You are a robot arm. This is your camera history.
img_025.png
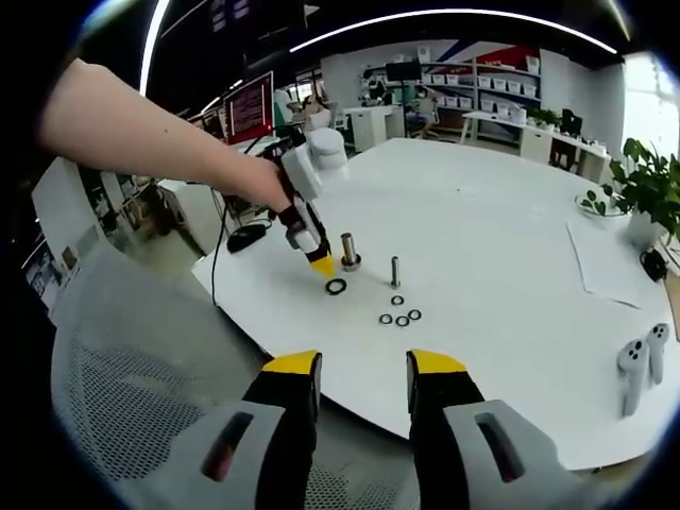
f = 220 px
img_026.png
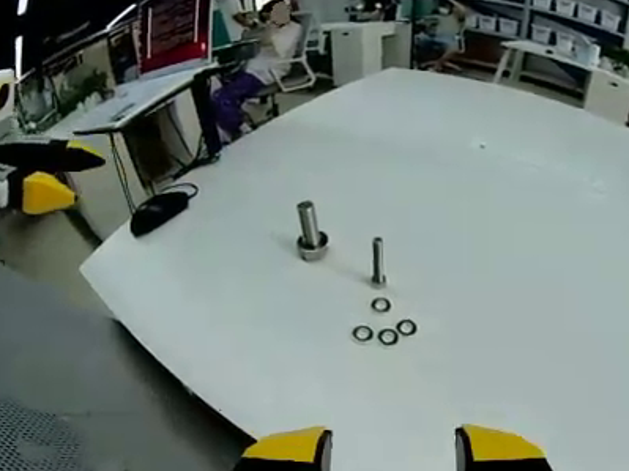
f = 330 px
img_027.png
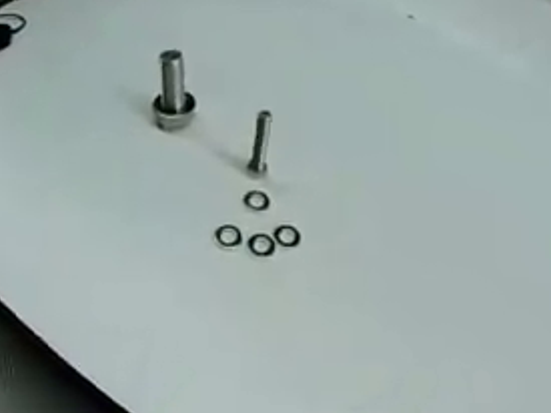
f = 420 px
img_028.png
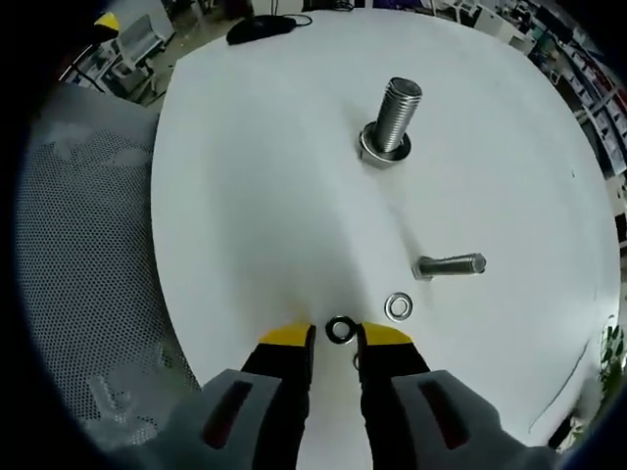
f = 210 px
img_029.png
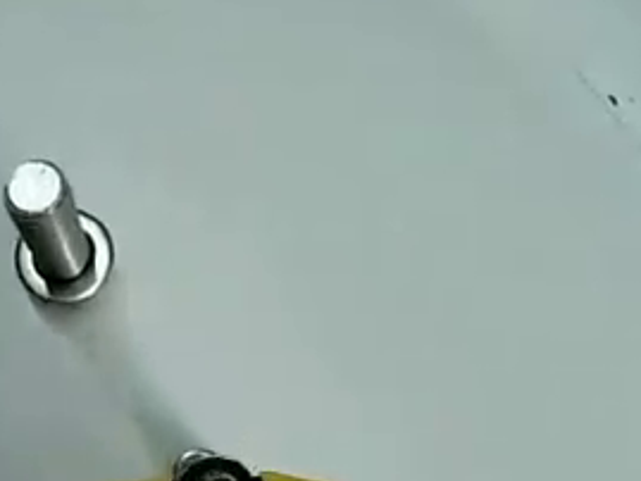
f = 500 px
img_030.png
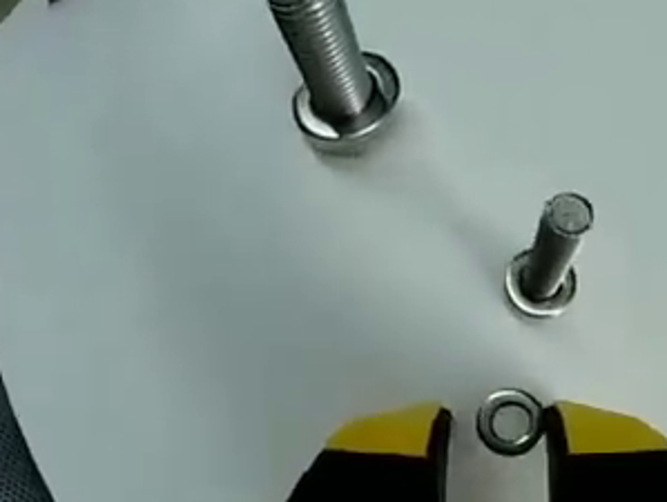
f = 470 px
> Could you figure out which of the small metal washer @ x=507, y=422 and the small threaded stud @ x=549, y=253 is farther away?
the small metal washer
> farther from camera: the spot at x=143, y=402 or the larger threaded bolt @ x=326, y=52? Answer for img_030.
the spot at x=143, y=402
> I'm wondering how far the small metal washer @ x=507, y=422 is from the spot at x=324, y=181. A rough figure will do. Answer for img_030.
10 cm
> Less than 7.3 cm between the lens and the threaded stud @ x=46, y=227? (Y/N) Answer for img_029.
N
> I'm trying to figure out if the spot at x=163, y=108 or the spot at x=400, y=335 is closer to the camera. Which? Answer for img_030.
the spot at x=400, y=335
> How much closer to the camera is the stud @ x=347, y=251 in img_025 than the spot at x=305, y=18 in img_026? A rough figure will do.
203 cm
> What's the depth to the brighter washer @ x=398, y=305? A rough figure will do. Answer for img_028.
12 cm
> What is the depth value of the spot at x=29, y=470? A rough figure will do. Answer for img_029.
14 cm
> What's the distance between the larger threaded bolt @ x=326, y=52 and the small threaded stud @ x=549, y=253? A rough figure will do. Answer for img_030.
8 cm
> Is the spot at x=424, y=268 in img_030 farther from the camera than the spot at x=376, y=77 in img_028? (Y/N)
N
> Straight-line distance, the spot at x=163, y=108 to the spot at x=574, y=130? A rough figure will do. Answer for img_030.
17 cm
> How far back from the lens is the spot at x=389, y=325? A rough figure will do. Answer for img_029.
21 cm
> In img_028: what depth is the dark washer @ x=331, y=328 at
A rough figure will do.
12 cm
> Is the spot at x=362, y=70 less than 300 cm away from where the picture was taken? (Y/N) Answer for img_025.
N
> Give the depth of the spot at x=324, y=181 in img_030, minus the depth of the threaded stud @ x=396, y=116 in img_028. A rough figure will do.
6 cm
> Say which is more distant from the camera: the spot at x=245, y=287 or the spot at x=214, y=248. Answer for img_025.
the spot at x=214, y=248
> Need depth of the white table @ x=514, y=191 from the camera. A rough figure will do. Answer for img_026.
44 cm
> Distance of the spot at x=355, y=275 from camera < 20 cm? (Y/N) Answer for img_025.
N
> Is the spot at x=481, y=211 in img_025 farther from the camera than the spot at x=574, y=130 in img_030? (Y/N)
Y
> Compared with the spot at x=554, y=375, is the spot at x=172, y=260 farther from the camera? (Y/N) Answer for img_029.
N
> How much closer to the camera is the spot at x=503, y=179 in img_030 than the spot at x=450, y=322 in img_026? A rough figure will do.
15 cm
